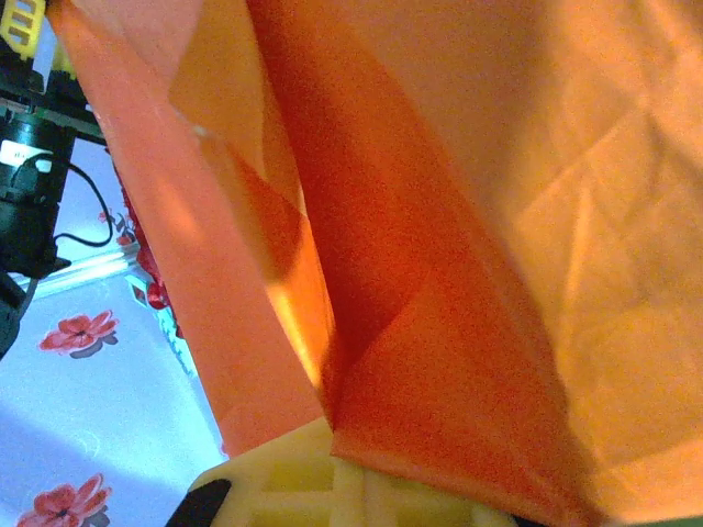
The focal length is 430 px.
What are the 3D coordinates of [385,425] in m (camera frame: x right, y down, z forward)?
(0.005, 0.027, 0.073)

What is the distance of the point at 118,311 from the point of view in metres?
0.762

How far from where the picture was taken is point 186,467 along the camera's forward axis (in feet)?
2.094

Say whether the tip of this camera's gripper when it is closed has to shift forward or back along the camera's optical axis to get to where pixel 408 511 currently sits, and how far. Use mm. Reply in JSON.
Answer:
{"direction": "back", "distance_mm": 36}

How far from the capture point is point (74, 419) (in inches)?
25.41

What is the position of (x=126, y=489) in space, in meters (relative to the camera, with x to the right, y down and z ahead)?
(-0.327, 0.323, 0.607)

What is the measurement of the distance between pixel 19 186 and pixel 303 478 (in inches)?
13.16

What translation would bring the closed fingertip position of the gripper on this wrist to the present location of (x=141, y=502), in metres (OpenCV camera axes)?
(-0.305, 0.302, 0.508)

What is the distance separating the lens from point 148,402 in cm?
68.4

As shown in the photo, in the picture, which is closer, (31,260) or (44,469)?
(31,260)

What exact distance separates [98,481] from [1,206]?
486 mm

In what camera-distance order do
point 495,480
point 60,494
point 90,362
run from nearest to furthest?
point 495,480 < point 60,494 < point 90,362

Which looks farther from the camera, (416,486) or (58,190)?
(58,190)

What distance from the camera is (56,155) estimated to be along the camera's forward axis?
0.305m

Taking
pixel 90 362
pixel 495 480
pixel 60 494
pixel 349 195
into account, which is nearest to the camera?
pixel 495 480

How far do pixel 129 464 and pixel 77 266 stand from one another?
0.370 m

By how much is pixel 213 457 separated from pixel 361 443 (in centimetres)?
67.3

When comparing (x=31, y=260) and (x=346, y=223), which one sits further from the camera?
(x=31, y=260)

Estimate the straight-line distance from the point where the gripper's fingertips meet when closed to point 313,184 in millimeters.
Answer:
56

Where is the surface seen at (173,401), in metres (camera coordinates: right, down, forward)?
(-0.296, 0.223, 0.692)

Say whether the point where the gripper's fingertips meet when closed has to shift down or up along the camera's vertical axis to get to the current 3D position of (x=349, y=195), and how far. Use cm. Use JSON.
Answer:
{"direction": "up", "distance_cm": 5.1}

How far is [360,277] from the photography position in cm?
9.4

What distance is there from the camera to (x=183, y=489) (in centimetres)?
62.1

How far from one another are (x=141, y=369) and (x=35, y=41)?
56.0 cm

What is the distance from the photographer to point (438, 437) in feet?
0.228

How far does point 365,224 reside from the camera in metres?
0.092
